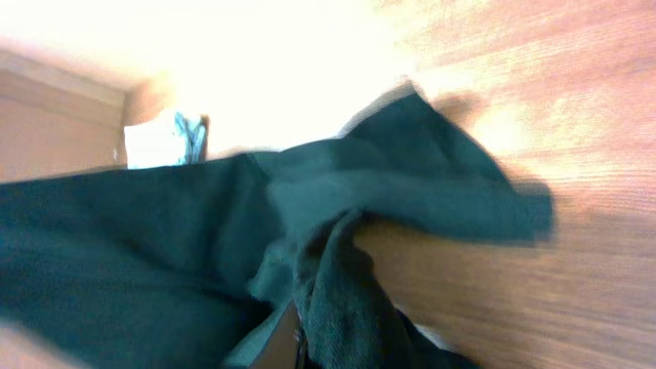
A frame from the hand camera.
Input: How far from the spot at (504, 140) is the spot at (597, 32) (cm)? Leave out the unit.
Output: 10.0
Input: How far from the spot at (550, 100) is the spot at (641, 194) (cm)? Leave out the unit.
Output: 9.0
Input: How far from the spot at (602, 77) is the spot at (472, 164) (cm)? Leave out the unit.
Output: 10.8
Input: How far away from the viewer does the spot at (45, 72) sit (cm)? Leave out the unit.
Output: 83.3
